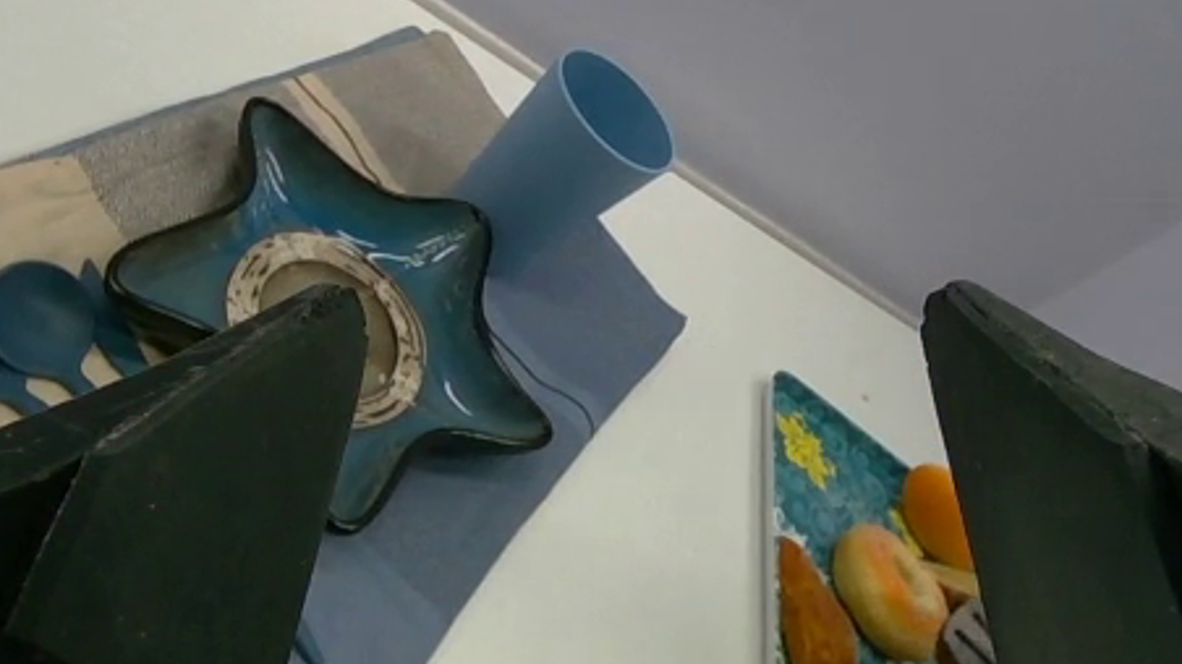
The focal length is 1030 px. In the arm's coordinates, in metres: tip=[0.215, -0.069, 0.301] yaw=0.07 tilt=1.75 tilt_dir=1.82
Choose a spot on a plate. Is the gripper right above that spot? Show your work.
Plate: pixel (307, 220)
Going straight down, the gripper lands: below the image
Error right in the image ≈ 0.016 m
Error up in the image ≈ 0.289 m
Image right, in the arm's axes = (cos(yaw), sin(yaw)) = (cos(0.07), sin(0.07)) = (0.998, 0.070)
Image up, in the arm's axes = (-sin(yaw), cos(yaw)) = (-0.070, 0.998)
Move = error right × image right + error up × image up = 0.016 × (0.998, 0.070) + 0.289 × (-0.070, 0.998) = (-0.004, 0.290) m
Target = tip + move = (0.215, -0.069) + (-0.004, 0.290) = (0.211, 0.221) m
Length of the move = √((-0.004)² + 0.290²) = 0.290 m
Lined up (within 0.02 m)? 0.290 ≥ 0.02, so no
